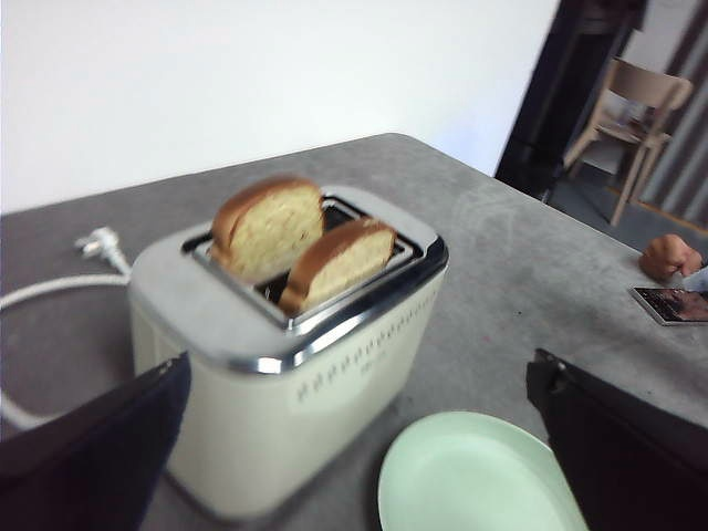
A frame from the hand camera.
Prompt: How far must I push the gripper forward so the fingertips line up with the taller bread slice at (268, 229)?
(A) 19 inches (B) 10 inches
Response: (B) 10 inches

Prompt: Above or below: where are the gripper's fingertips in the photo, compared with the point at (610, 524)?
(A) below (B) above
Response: (B) above

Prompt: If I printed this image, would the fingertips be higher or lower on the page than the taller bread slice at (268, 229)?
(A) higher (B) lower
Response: (B) lower

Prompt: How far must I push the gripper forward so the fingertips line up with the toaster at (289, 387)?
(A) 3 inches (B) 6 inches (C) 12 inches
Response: (B) 6 inches

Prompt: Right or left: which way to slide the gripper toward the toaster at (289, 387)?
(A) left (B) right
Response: (A) left

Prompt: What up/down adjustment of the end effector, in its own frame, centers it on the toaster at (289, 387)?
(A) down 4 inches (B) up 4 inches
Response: (A) down 4 inches

